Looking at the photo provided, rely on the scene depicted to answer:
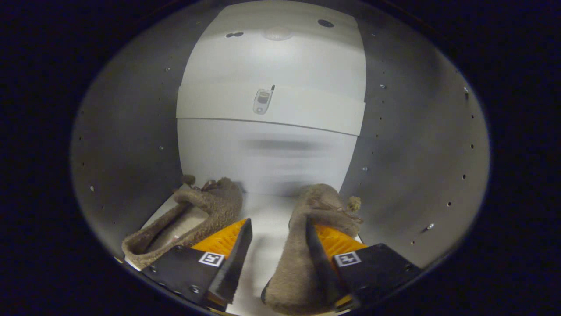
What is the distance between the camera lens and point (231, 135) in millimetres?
226

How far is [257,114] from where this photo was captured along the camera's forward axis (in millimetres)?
214

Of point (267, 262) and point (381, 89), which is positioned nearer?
point (267, 262)

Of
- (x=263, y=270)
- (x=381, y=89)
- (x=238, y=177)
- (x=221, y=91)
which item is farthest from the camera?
(x=238, y=177)

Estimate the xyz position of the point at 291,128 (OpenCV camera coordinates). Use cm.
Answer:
(1.1, -6.6, 22.7)

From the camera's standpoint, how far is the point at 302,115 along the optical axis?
0.715 ft

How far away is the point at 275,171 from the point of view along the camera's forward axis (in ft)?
0.850

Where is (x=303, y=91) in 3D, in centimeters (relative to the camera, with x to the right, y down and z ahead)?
(3.2, -13.3, 20.3)

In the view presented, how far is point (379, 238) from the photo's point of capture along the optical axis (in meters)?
0.139

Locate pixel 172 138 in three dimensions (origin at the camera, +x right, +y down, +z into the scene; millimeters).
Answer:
(-208, -54, 206)

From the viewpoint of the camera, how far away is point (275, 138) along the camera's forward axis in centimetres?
23.3

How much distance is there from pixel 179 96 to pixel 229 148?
15.7 centimetres

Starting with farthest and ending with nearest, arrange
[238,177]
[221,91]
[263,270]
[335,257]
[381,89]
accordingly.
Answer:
[238,177] > [221,91] > [381,89] > [263,270] > [335,257]

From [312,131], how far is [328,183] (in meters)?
0.125

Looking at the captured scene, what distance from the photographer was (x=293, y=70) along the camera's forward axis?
18.8 centimetres

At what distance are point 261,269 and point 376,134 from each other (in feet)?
0.869

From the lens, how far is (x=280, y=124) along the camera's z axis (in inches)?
8.81

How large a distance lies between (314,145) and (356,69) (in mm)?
193

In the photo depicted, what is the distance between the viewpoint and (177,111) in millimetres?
196

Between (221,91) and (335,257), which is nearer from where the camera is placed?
(335,257)

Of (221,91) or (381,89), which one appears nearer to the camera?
(381,89)

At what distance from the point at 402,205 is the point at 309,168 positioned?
6.85 inches

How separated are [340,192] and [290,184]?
11.1 centimetres
